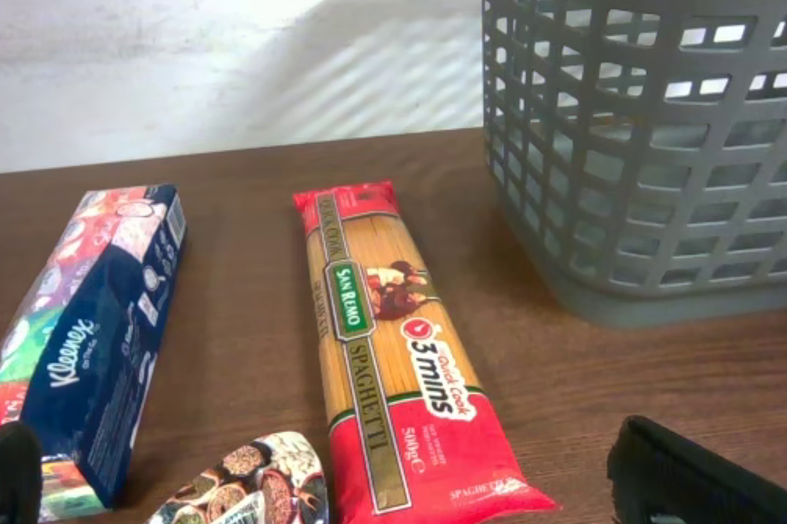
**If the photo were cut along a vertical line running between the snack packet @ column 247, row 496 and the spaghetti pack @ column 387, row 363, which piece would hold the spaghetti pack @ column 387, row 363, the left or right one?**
right

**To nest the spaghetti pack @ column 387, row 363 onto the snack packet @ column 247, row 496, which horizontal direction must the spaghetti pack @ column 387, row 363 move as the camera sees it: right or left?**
left

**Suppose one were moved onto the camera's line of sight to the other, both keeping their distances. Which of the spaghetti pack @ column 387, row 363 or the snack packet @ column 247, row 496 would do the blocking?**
the snack packet

